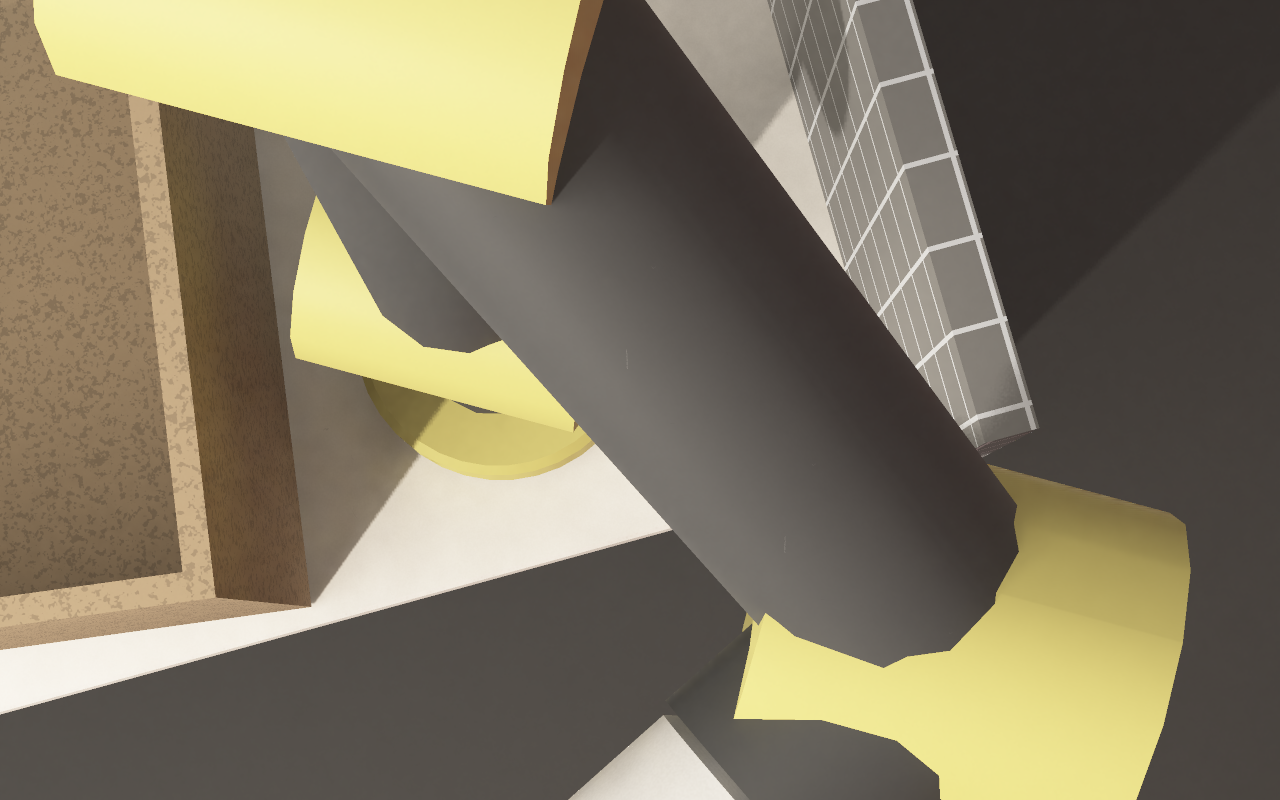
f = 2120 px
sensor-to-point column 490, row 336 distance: 0.716 m.
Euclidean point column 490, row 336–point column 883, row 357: 0.235 m.
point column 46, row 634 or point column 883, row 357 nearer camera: Point column 883, row 357.
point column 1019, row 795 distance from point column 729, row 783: 0.075 m.
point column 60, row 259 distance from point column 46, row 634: 0.198 m.
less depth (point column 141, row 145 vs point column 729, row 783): Point column 729, row 783.
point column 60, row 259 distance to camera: 0.964 m.
